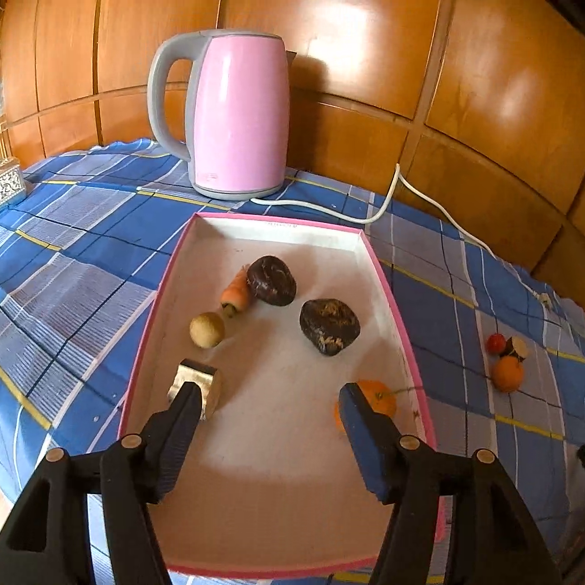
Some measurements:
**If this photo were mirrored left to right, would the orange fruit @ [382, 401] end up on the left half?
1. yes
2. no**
1

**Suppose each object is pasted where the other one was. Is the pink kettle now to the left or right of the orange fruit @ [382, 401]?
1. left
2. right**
2

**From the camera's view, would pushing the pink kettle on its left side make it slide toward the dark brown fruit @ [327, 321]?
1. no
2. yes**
2

